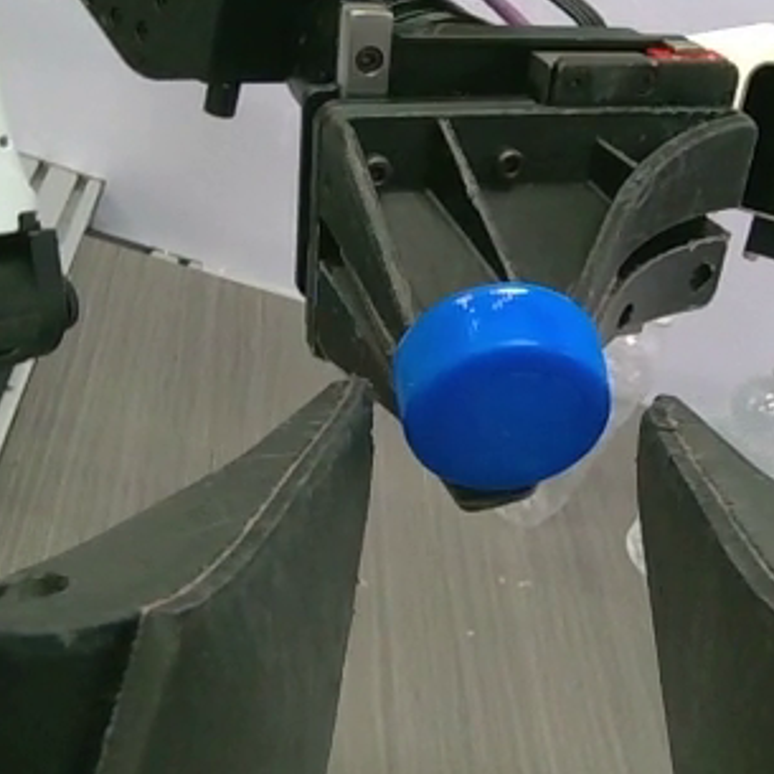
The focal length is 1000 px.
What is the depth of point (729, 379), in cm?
101.0
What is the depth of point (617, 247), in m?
0.197
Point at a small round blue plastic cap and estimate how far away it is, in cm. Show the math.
Location: (501, 379)
Opposite edges: (400, 404), (605, 369)
Size in the image = √((605 - 400)² + (404 - 369)²) = 208 px
True size ≈ 2.8 cm
Depth = focal length × true size / size in the image = 1000 × 2.8 / 208 = 13.5 cm
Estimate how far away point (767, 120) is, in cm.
26.5
